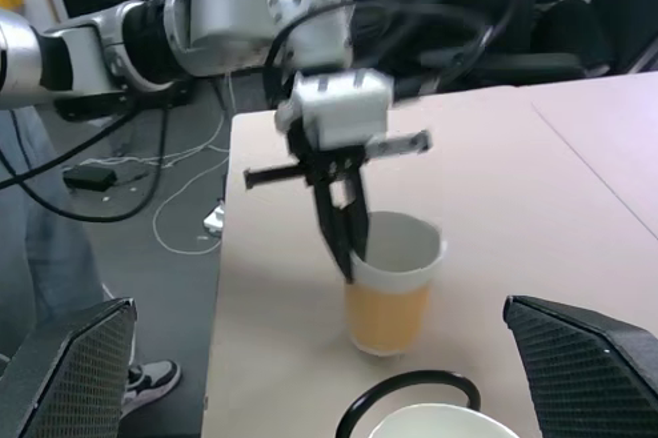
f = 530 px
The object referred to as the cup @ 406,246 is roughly 4 inches long.
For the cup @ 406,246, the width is 2 inches.
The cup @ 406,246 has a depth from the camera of 15 inches.
